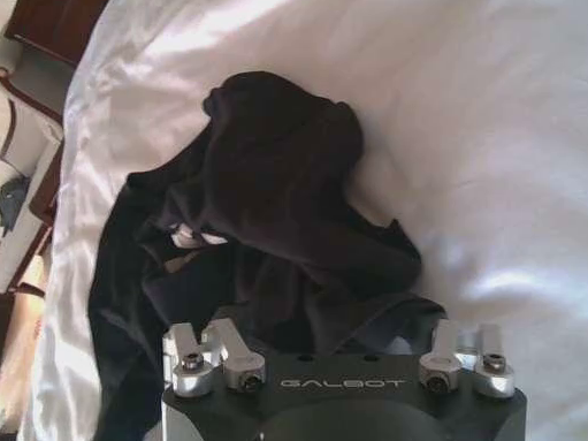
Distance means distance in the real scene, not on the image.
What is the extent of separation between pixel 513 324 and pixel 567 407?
37mm

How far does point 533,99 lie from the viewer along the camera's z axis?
21.8 centimetres

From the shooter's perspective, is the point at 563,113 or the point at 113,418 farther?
the point at 113,418

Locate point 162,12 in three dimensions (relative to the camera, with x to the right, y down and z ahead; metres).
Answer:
(-0.223, -0.354, 0.760)

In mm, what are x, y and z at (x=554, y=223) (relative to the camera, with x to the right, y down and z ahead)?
(115, 2, 195)

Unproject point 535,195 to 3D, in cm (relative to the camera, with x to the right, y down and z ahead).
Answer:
(11.2, -1.2, 20.5)

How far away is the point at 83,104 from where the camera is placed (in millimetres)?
1223

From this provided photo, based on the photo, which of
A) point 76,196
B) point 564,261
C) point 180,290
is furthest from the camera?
point 76,196

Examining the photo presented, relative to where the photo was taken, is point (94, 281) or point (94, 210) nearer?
point (94, 281)

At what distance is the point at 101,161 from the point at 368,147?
2.088ft

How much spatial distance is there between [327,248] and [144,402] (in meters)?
0.272

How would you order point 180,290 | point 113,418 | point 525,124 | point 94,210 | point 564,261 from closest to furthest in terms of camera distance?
point 564,261, point 525,124, point 180,290, point 113,418, point 94,210

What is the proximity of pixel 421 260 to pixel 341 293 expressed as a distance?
4.7 centimetres

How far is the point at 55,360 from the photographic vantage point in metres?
0.680

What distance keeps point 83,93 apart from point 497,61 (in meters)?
1.255

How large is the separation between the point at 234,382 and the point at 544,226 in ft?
0.504

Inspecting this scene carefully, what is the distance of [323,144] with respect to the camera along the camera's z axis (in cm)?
29.6

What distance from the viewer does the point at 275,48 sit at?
1.464 ft

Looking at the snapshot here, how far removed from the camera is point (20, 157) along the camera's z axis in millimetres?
3546

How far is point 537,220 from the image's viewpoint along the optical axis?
20.1 centimetres

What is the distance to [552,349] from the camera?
0.183m

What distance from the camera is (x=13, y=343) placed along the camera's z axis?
412.5 centimetres

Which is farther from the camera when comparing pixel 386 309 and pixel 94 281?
pixel 94 281
